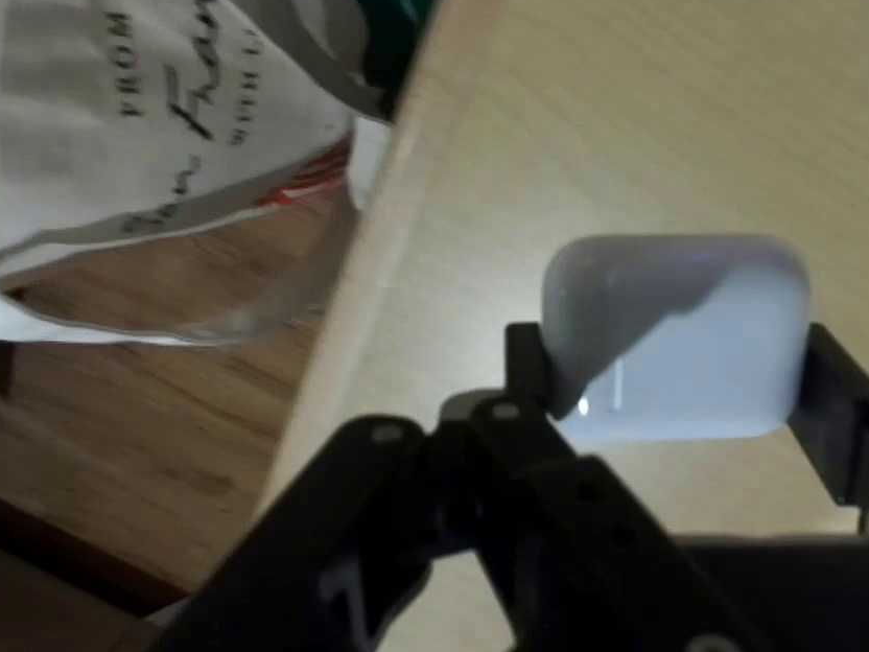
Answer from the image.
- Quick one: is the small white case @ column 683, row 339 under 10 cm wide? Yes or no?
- Yes
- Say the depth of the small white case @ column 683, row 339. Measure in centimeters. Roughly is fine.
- 15 cm
